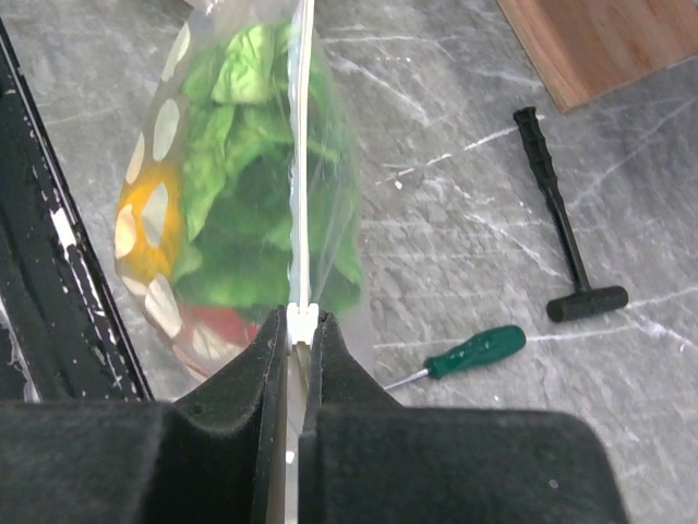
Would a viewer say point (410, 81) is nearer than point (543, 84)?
Yes

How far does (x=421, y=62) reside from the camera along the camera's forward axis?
456mm

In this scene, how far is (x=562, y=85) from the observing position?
1.566 feet

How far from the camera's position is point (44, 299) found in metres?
0.336

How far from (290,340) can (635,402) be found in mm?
438

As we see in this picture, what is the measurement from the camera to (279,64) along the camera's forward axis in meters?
0.184

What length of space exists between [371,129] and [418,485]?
42.0 cm

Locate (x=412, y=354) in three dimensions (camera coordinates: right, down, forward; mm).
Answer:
(53, 77, 399)

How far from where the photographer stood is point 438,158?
44.0cm

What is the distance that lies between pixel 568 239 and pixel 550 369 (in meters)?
0.119

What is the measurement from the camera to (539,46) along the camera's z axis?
1.579 feet

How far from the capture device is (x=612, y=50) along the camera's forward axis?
50.0 centimetres

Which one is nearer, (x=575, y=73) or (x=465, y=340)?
(x=465, y=340)

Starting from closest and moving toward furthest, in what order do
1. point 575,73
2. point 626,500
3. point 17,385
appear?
point 17,385
point 626,500
point 575,73

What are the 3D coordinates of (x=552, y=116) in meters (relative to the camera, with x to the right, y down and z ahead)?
(0.202, -0.145, 0.481)

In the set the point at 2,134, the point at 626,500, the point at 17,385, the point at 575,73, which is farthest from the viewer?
the point at 575,73

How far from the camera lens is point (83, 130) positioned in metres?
0.367

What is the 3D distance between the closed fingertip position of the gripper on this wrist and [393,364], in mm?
258

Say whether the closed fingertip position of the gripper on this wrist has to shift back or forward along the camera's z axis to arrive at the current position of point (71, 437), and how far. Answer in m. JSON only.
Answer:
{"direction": "back", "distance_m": 0.118}

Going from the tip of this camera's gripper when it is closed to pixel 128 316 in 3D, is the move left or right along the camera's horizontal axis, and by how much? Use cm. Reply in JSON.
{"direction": "left", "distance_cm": 15.4}

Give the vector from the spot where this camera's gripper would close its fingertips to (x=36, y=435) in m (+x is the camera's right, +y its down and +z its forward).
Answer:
(-0.007, -0.006, -0.118)

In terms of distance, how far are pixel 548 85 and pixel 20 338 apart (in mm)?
518

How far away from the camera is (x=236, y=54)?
193 millimetres

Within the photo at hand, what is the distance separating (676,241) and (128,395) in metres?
0.525

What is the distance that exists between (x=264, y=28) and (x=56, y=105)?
0.268m

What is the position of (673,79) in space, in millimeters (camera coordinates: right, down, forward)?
(353, -199, 530)
